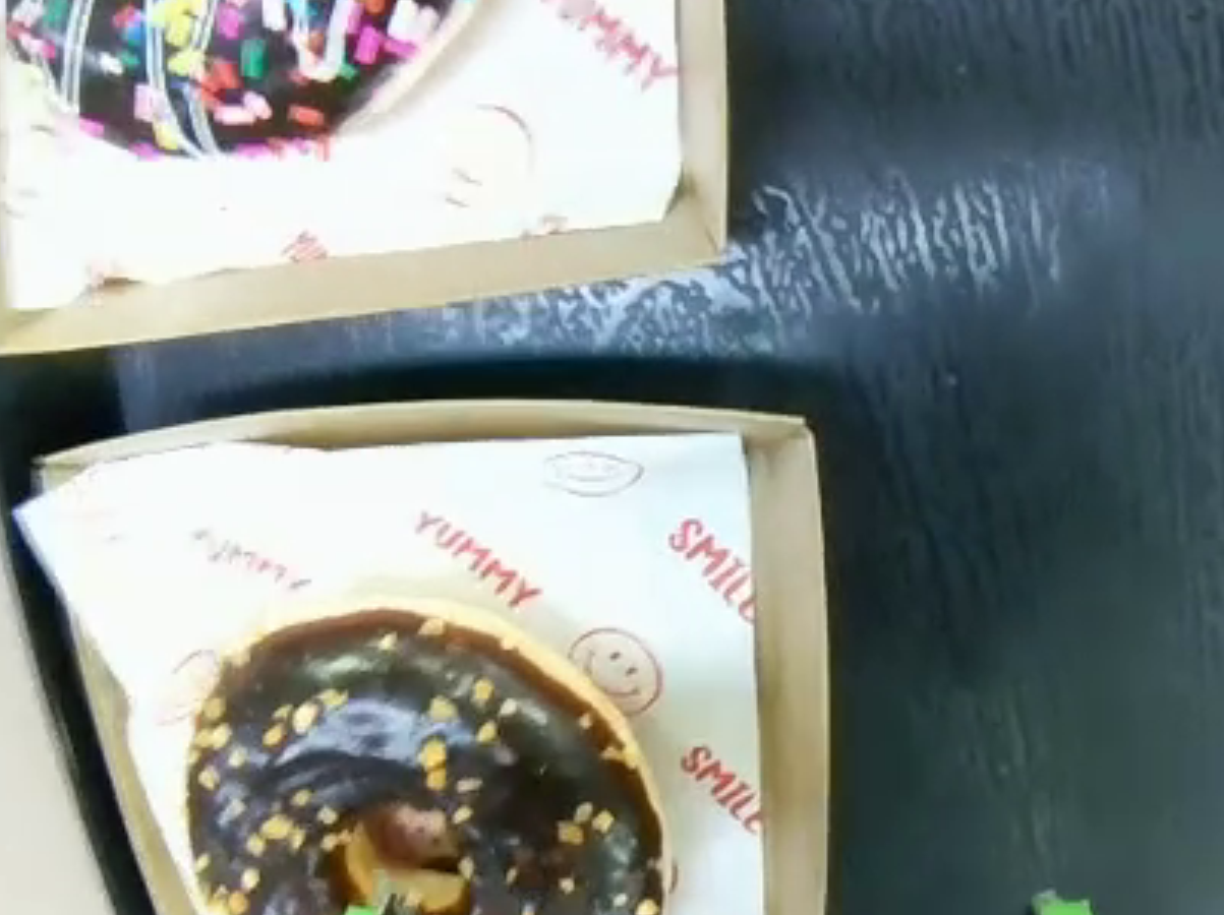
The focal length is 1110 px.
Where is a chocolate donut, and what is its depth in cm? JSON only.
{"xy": [389, 751], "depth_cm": 16.6}
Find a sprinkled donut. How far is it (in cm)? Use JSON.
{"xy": [267, 22], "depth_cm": 12.7}
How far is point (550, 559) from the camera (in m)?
0.170
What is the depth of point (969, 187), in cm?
16.2
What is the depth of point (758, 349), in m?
0.176
